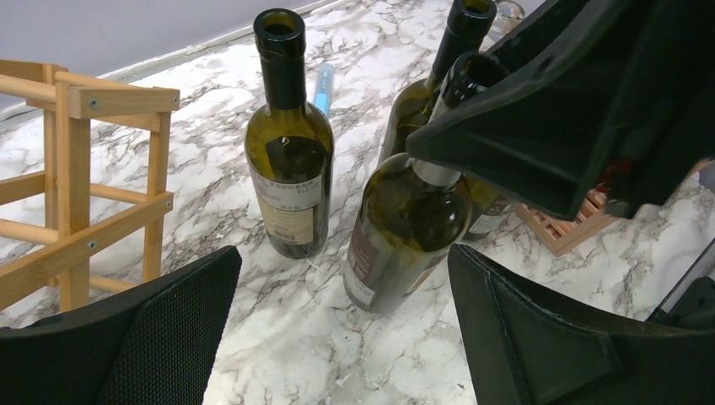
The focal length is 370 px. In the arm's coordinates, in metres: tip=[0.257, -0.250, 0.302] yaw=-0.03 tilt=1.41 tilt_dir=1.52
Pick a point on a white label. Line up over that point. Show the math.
White label: at (363, 294)
Spot straight below the gripper: (324, 361)
Error right in the image ≈ 0.032 m
Error up in the image ≈ 0.044 m
Image right, in the arm's axes = (cos(yaw), sin(yaw)) = (cos(-0.03), sin(-0.03)) = (1.000, -0.030)
Image up, in the arm's axes = (-sin(yaw), cos(yaw)) = (0.030, 1.000)
Move = error right × image right + error up × image up = 0.032 × (1.000, -0.030) + 0.044 × (0.030, 1.000) = (0.033, 0.043) m
Goal = tip + move = (0.257, -0.250) + (0.033, 0.043) = (0.290, -0.207) m
Length of the move = √(0.033² + 0.043²) = 0.054 m
Lined up already (within 0.02 m)? 0.054 ≥ 0.02, so no
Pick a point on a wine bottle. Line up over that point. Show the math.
Wine bottle: at (416, 208)
Spot straight below the gripper: (324, 361)
Error right in the image ≈ 0.047 m
Error up in the image ≈ 0.054 m
Image right, in the arm's axes = (cos(yaw), sin(yaw)) = (cos(-0.03), sin(-0.03)) = (1.000, -0.030)
Image up, in the arm's axes = (-sin(yaw), cos(yaw)) = (0.030, 1.000)
Move = error right × image right + error up × image up = 0.047 × (1.000, -0.030) + 0.054 × (0.030, 1.000) = (0.049, 0.053) m
Goal = tip + move = (0.257, -0.250) + (0.049, 0.053) = (0.306, -0.197) m
Length of the move = √(0.049² + 0.053²) = 0.072 m
Lined up already (within 0.02 m)? 0.072 ≥ 0.02, so no
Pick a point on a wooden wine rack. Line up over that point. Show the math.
Wooden wine rack: at (77, 99)
Spot straight below the gripper: (324, 361)
Error right in the image ≈ -0.173 m
Error up in the image ≈ 0.122 m
Image right, in the arm's axes = (cos(yaw), sin(yaw)) = (cos(-0.03), sin(-0.03)) = (1.000, -0.030)
Image up, in the arm's axes = (-sin(yaw), cos(yaw)) = (0.030, 1.000)
Move = error right × image right + error up × image up = -0.173 × (1.000, -0.030) + 0.122 × (0.030, 1.000) = (-0.169, 0.127) m
Goal = tip + move = (0.257, -0.250) + (-0.169, 0.127) = (0.088, -0.123) m
Length of the move = √((-0.169)² + 0.127²) = 0.211 m
Lined up already (within 0.02 m)? 0.211 ≥ 0.02, so no
